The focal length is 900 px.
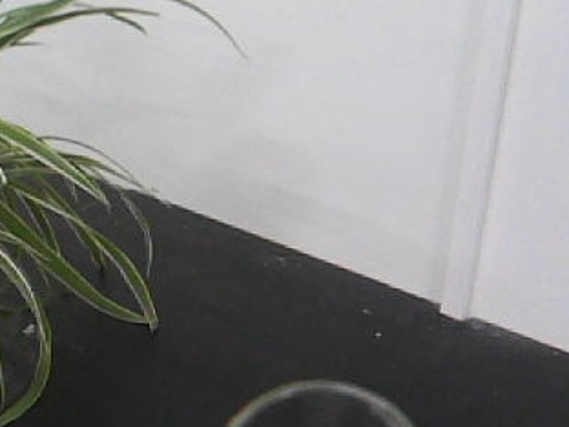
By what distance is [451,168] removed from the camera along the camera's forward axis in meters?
0.827

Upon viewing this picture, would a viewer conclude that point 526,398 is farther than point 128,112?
No

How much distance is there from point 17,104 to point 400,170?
1.833 feet

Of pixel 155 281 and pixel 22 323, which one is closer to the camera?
pixel 22 323

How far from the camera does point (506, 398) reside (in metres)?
0.748

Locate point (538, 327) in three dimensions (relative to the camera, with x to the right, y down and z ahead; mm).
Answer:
(236, 106, 828)

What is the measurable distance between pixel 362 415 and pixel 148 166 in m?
0.991

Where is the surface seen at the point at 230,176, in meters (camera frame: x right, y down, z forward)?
(-0.059, -0.041, 0.996)

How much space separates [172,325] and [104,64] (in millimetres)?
367

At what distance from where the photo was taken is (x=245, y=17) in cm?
91.0

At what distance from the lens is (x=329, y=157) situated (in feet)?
2.972

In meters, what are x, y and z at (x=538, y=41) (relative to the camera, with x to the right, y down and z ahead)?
(0.207, -0.140, 0.741)

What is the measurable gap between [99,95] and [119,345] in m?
0.384

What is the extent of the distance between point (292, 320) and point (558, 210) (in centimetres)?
26.1

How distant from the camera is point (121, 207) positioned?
3.428 ft

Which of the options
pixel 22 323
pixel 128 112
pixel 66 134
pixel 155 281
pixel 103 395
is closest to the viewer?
pixel 103 395

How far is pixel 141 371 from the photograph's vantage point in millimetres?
766

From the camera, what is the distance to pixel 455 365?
789mm

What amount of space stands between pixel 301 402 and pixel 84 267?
0.839 meters

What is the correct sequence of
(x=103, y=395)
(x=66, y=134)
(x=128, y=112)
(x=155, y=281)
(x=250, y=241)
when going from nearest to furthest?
(x=103, y=395)
(x=155, y=281)
(x=250, y=241)
(x=128, y=112)
(x=66, y=134)

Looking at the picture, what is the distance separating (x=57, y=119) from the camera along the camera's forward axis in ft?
3.730

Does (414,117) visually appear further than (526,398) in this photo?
Yes

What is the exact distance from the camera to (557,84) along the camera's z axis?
744 millimetres
